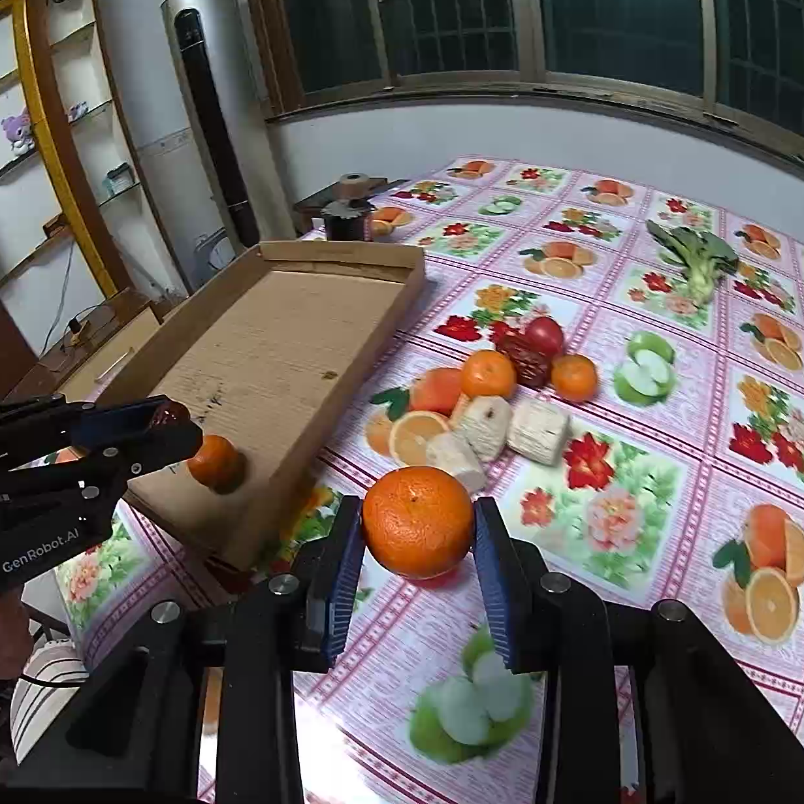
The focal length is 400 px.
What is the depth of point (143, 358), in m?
0.307
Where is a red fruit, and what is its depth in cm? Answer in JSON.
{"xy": [544, 336], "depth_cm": 27.5}
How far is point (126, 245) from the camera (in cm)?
156.1
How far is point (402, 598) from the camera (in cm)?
18.8
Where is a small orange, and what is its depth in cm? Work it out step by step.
Pixel: (573, 377)
Edge pixels: (574, 355), (574, 402)
Span in the image = 402 - 355 = 47 px
Real span: about 3.0 cm
Distance = focal length * real span / span in the image = 400 * 3.0 / 47 = 25.5 cm
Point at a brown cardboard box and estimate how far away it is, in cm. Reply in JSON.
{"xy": [268, 354], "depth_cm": 32.4}
